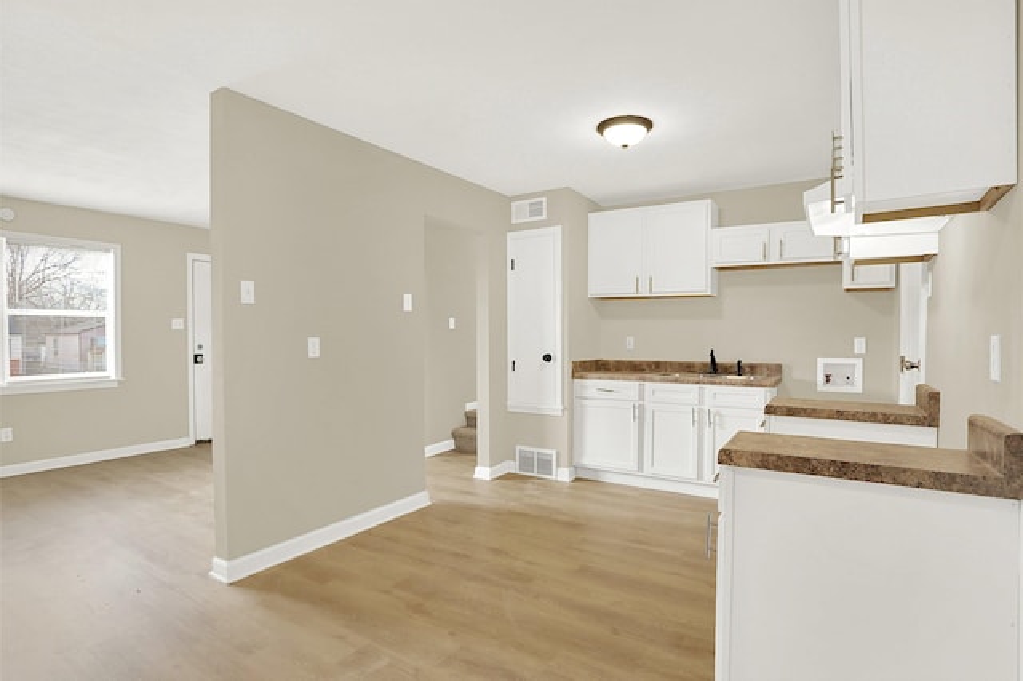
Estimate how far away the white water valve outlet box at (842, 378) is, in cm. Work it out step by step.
Opposite edges: (816, 375), (862, 375)
True span ~ 34.9 cm
Span in pixels = 862 - 816 = 46 px
Focal length ~ 540 px
Depth = focal length * true span / span in pixels = 540 * 34.9 / 46 = 409.7 cm
